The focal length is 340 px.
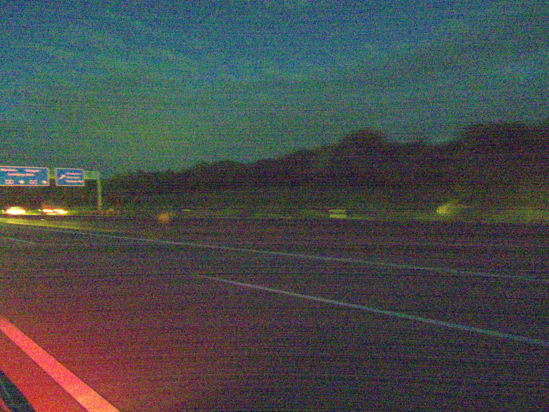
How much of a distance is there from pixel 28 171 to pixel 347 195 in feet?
206

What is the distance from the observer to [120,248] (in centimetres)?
1291

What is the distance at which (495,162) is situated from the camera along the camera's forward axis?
1225 inches

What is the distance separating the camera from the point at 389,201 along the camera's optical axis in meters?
32.8

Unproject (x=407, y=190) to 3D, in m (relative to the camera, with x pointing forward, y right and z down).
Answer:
(33.42, 12.85, -1.43)

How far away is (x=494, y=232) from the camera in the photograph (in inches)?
331

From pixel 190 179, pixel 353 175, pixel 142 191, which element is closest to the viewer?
pixel 353 175

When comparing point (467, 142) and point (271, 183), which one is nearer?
point (467, 142)

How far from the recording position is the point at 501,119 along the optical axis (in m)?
33.3

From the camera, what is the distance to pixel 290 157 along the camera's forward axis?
50798 millimetres

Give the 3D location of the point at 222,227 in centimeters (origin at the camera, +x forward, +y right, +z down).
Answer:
(1481, -228, 89)

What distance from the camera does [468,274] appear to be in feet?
22.9

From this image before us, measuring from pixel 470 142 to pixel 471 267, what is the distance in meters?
27.5

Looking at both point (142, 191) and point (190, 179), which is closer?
point (190, 179)

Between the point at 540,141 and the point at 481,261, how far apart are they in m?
27.1

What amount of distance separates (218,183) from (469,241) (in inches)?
2130

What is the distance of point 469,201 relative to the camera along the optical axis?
28.2 meters

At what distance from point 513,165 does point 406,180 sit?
27.9 ft

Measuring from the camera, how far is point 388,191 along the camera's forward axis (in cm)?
3463

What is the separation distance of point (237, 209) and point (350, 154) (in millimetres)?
16087

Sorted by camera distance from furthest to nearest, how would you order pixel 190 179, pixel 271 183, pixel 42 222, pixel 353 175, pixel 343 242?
pixel 190 179, pixel 271 183, pixel 353 175, pixel 42 222, pixel 343 242

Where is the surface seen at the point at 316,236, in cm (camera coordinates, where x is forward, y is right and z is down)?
(1170, 141, 101)

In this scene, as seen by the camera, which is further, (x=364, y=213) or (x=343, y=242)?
(x=364, y=213)
